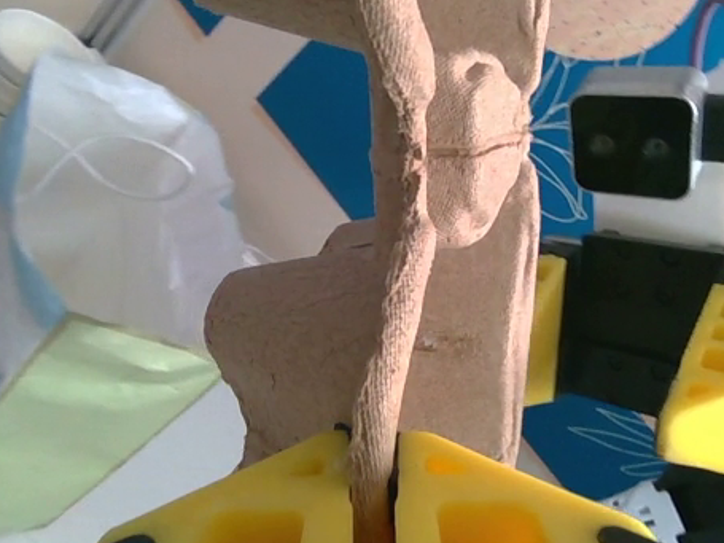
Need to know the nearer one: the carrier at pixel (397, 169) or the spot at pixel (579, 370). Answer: the carrier at pixel (397, 169)
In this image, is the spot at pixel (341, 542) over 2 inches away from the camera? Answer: yes
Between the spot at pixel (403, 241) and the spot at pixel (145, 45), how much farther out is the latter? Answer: 31.8 inches
